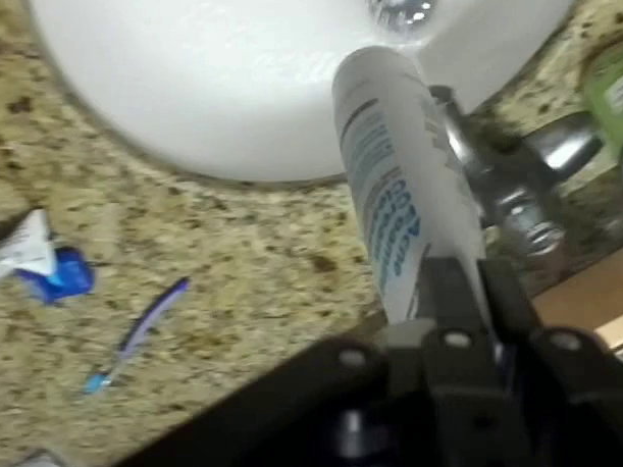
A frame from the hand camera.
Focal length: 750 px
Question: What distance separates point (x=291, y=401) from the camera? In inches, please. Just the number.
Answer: 4.3

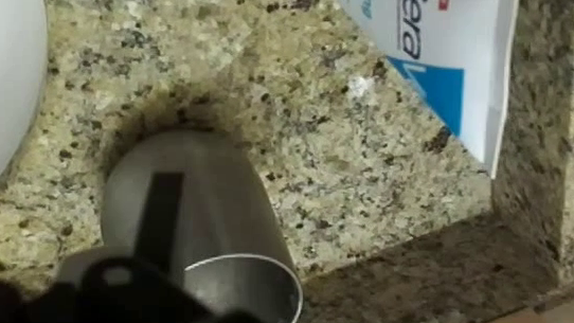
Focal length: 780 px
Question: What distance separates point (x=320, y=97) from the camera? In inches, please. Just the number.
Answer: 17.2

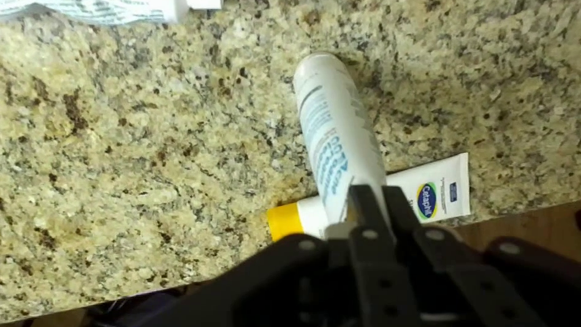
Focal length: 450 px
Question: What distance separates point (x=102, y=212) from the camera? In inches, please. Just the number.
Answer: 14.7

